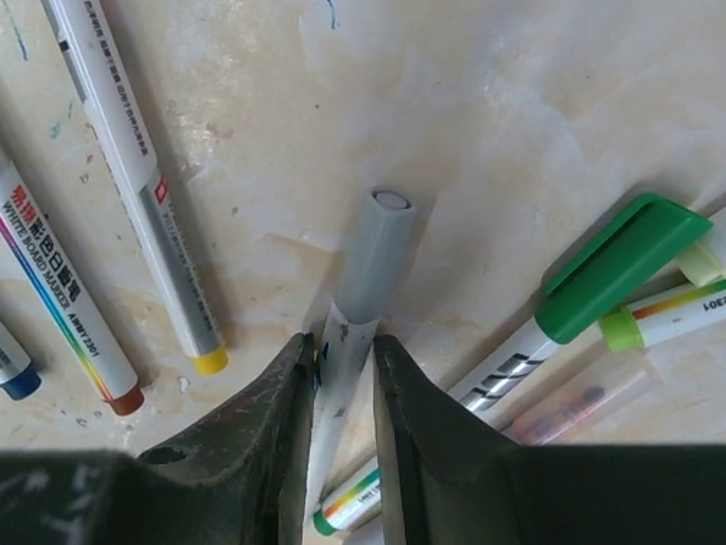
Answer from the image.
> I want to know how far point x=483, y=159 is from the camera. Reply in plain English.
Point x=483, y=159 has a depth from the camera of 12.3 centimetres.
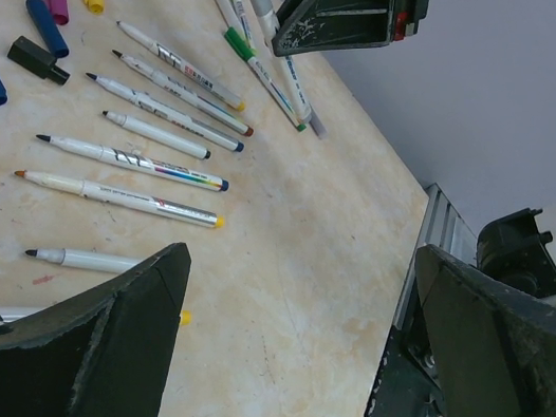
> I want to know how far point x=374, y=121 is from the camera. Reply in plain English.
Point x=374, y=121 has a depth from the camera of 72.5 centimetres.
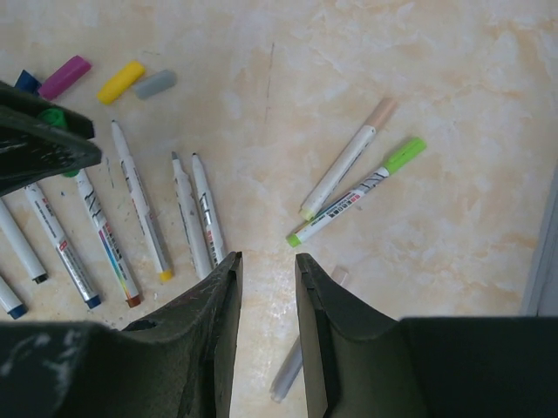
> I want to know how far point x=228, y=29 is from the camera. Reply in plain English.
Point x=228, y=29 has a depth from the camera of 27.6 centimetres.
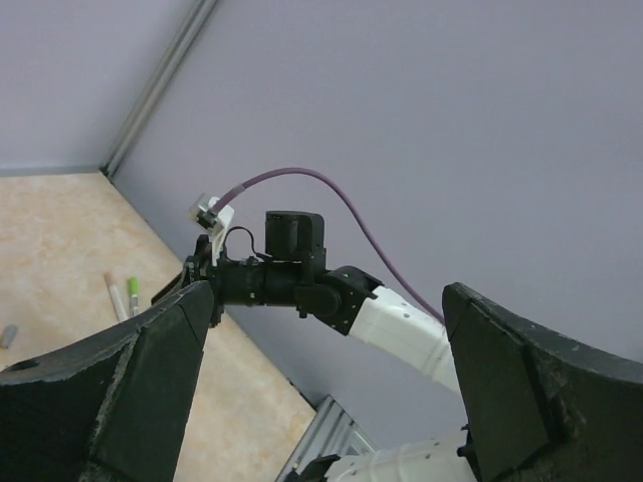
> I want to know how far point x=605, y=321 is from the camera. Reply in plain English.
Point x=605, y=321 has a depth from the camera of 64.5 centimetres.
